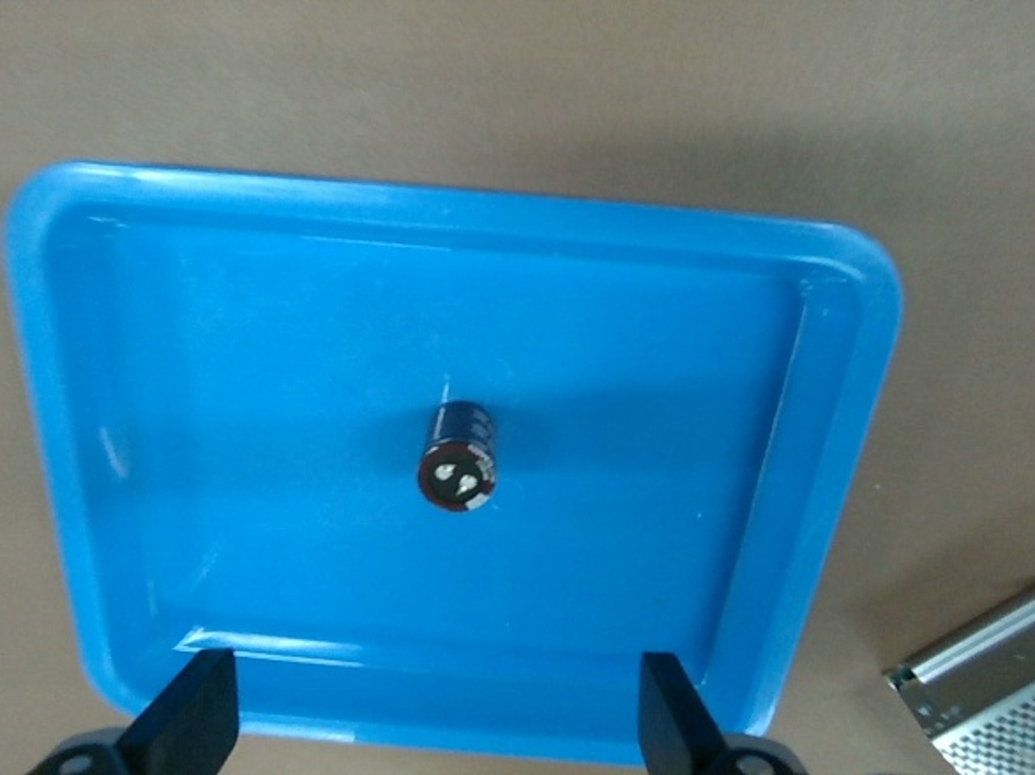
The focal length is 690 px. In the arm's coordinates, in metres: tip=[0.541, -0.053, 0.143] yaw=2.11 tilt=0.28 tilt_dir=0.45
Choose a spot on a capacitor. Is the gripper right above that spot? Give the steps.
Capacitor: pixel (458, 463)
Where the gripper would land: (459, 496)
Gap right in the image ≈ 0.000 m
Gap up in the image ≈ 0.014 m
Image right, in the arm's axes = (cos(yaw), sin(yaw)) = (cos(2.11), sin(2.11)) = (-0.513, 0.858)
Image up, in the arm's axes = (-sin(yaw), cos(yaw)) = (-0.858, -0.513)
Move = gap right × image right + gap up × image up = 0.000 × (-0.513, 0.858) + 0.014 × (-0.858, -0.513) = (-0.012, -0.007) m
New position = tip + move = (0.541, -0.053) + (-0.012, -0.007) = (0.529, -0.060) m
Distance to move = √((-0.012)² + (-0.007)²) = 0.014 m
Lined up (within 0.02 m)? 0.014 < 0.02, so yes
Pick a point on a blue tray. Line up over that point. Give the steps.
Blue tray: pixel (246, 343)
Where the gripper would land: (459, 496)
Gap right in the image ≈ -0.091 m
Gap up in the image ≈ 0.050 m
Image right, in the arm's axes = (cos(yaw), sin(yaw)) = (cos(2.11), sin(2.11)) = (-0.513, 0.858)
Image up, in the arm's axes = (-sin(yaw), cos(yaw)) = (-0.858, -0.513)
Move = gap right × image right + gap up × image up = -0.091 × (-0.513, 0.858) + 0.050 × (-0.858, -0.513) = (0.004, -0.104) m
New position = tip + move = (0.541, -0.053) + (0.004, -0.104) = (0.545, -0.157) m
Distance to move = √(0.004² + (-0.104)²) = 0.104 m
Already lined up (within 0.02 m)? 0.104 ≥ 0.02, so no
